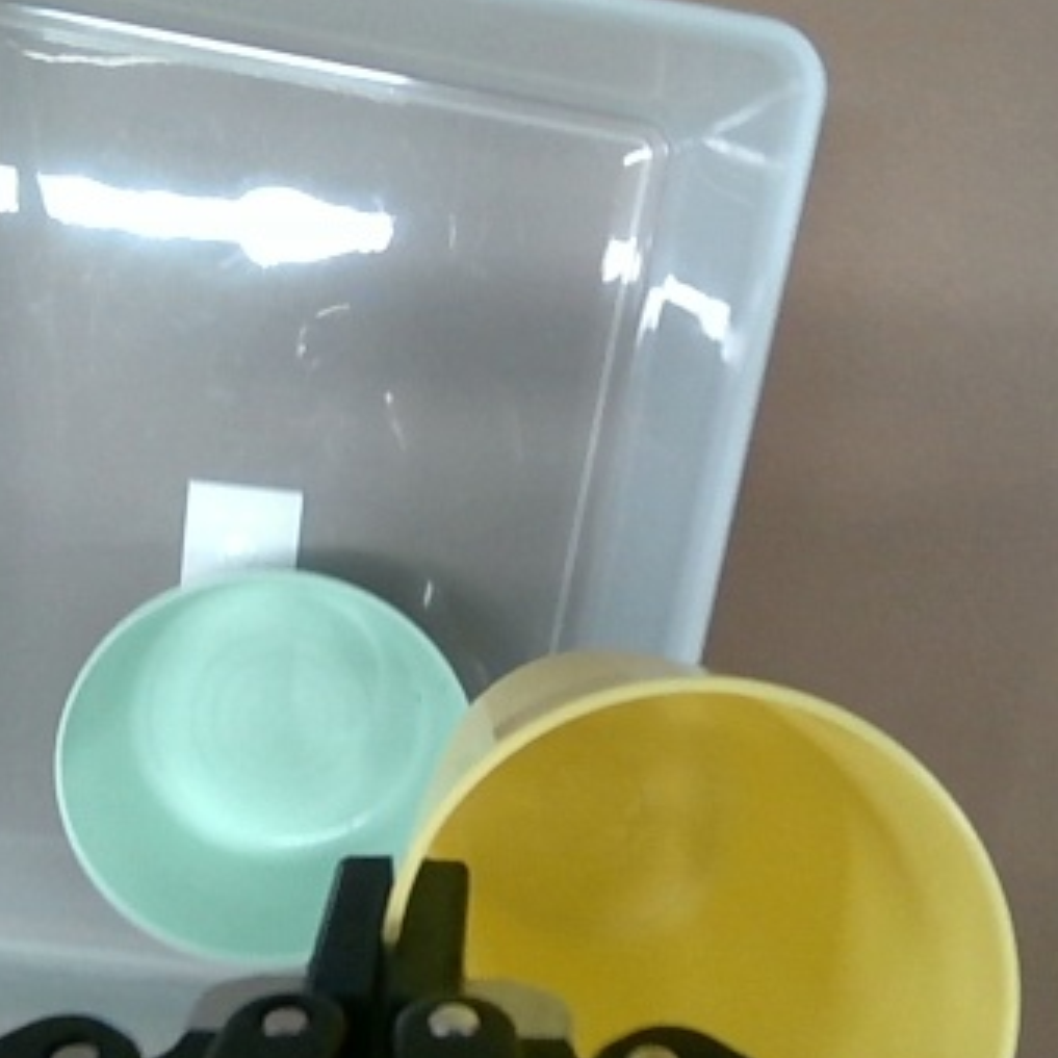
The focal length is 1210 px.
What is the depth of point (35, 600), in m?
0.379
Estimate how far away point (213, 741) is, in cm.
38.7
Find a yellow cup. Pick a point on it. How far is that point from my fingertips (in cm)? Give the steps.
Where the fingertips would meet: at (399, 973), depth: about 16.4 cm
Yellow cup: at (697, 847), depth: about 21.8 cm
Forward = object depth - fingertip depth = 21.8 - 16.4 = 5.4 cm
Right of the fingertips: about 5.0 cm
Down from the fingertips: about -0.2 cm
Total distance = sqrt(forward^2 + right^2 + down^2) = sqrt(5.4^2 + 5.0^2 + (-0.2)^2) = 7.4 cm
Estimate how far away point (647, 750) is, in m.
0.217
